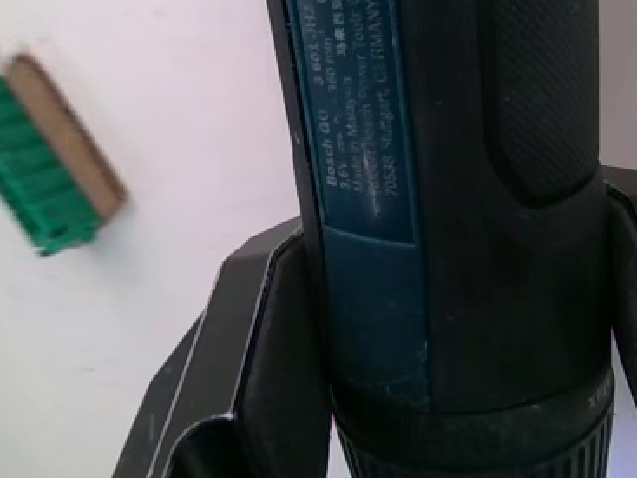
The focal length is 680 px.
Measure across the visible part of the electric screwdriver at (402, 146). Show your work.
Real span: about 3.3 cm
Edges: (294, 150), (598, 140)
Span in the image = sqrt((598 - 294)^2 + (150 - 140)^2) = 304 px
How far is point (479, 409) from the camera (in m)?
0.076
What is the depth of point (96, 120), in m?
0.163
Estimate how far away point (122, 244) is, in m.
0.168
